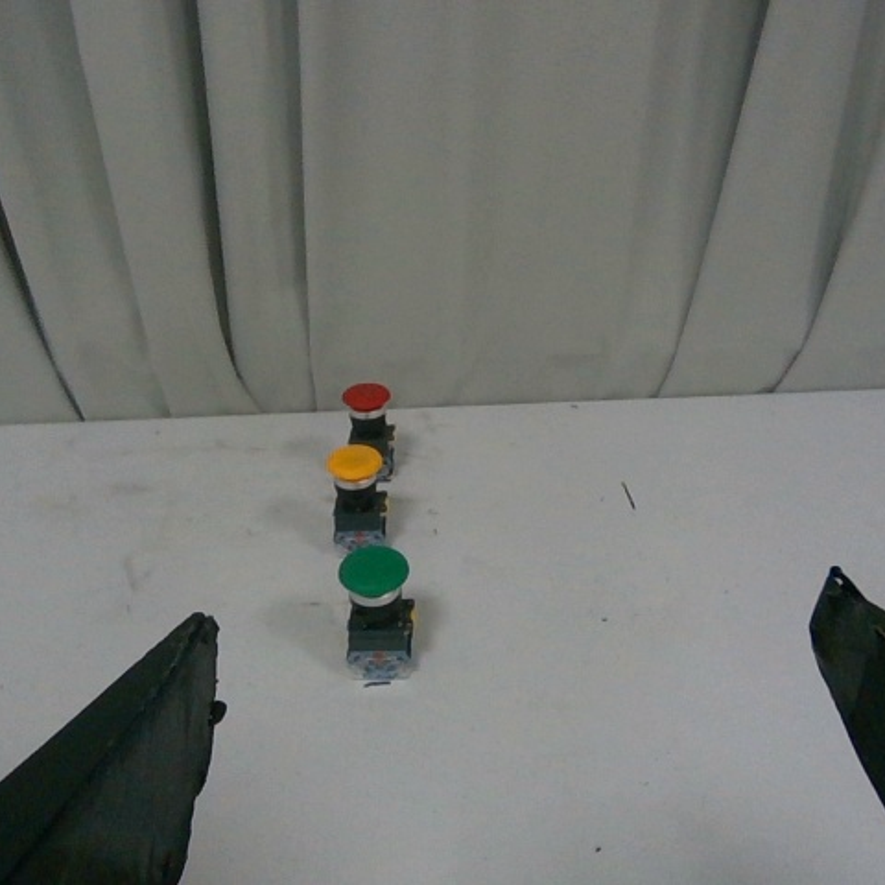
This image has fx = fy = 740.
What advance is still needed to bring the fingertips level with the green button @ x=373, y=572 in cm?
Around 23.2 cm

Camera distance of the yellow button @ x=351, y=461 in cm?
Around 49.0 cm

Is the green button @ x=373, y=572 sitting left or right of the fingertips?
Left

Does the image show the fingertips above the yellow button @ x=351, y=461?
No

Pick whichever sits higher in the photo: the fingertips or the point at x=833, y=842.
The fingertips

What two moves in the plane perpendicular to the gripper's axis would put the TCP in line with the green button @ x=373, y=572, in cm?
Left: 3.9 cm / down: 18.3 cm

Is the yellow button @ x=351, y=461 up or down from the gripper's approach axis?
Down

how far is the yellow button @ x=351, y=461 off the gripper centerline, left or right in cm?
Left: 6.1 cm

